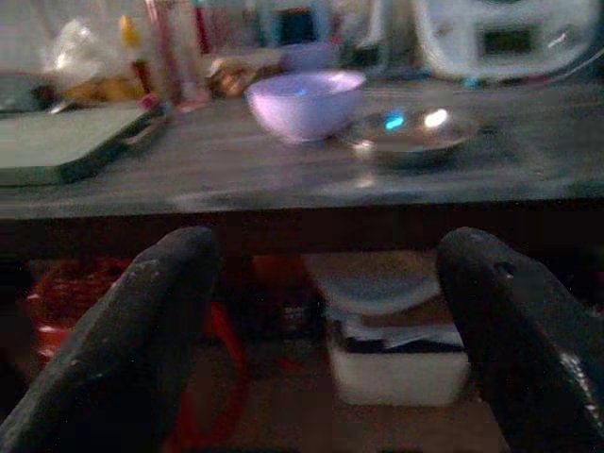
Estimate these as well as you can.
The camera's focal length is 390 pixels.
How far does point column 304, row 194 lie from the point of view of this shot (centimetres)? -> 37.1 cm
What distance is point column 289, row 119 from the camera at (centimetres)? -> 44.3 cm
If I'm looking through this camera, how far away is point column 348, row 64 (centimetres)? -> 83.5 cm
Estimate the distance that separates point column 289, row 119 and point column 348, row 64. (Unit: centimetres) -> 46.6 cm
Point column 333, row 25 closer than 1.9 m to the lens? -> Yes
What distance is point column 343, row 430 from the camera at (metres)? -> 0.874 m
